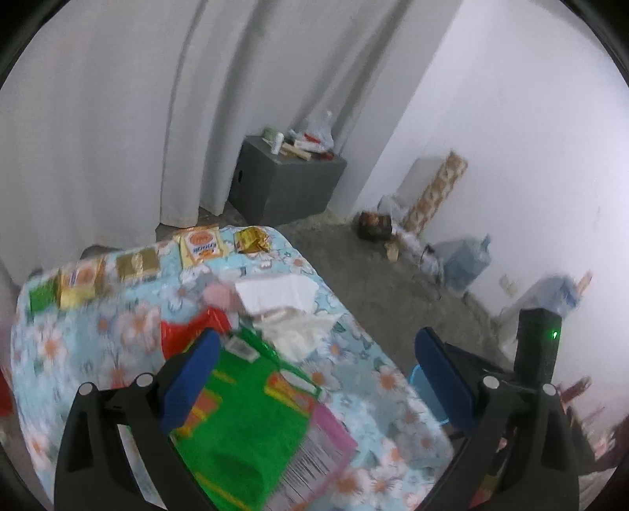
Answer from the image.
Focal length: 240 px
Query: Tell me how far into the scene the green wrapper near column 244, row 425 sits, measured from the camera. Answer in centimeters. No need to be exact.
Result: Roughly 18cm from the viewpoint.
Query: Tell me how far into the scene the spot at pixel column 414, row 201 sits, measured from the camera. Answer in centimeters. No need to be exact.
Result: Roughly 182cm from the viewpoint.
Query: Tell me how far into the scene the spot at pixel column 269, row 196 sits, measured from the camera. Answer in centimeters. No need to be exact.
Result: Roughly 111cm from the viewpoint.
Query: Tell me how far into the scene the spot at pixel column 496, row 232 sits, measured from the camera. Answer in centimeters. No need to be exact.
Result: Roughly 141cm from the viewpoint.
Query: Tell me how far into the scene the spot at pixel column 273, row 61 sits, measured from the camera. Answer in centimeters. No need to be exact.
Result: Roughly 83cm from the viewpoint.
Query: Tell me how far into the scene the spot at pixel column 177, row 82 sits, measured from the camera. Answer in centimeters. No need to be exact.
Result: Roughly 61cm from the viewpoint.
